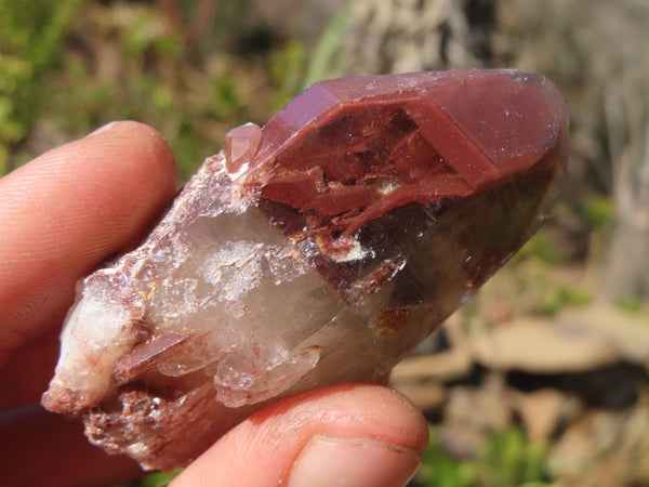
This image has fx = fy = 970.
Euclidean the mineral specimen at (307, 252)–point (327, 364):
15 mm
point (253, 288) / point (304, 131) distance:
19 mm
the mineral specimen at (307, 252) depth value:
110 mm
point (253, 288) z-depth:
111 mm
